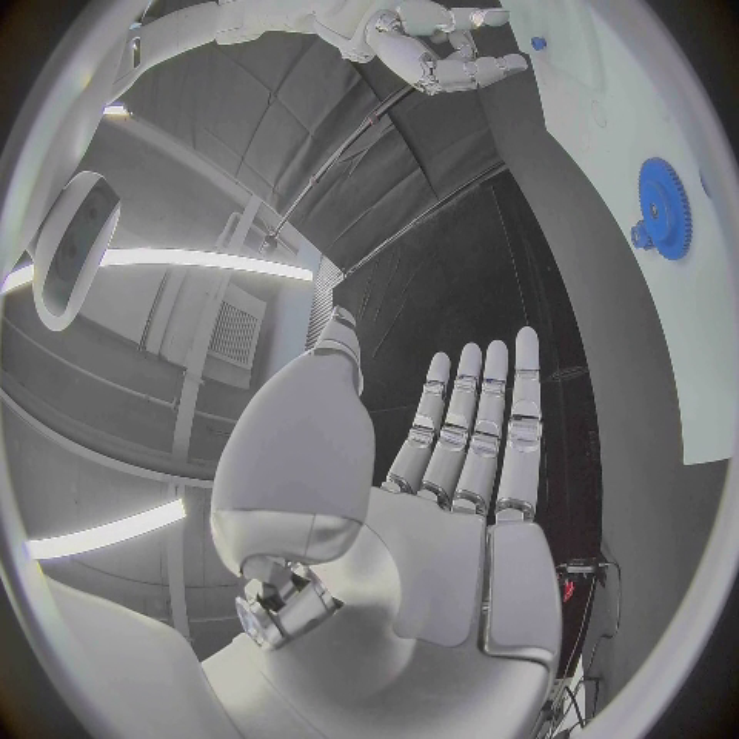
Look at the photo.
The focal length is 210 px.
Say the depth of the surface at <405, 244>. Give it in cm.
108.9 centimeters
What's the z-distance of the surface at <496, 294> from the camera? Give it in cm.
72.5 centimeters
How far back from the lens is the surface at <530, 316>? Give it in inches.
25.0 inches
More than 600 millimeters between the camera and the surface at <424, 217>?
yes
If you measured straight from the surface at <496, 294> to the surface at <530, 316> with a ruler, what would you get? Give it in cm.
15.2 centimeters
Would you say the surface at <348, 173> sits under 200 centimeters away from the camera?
yes
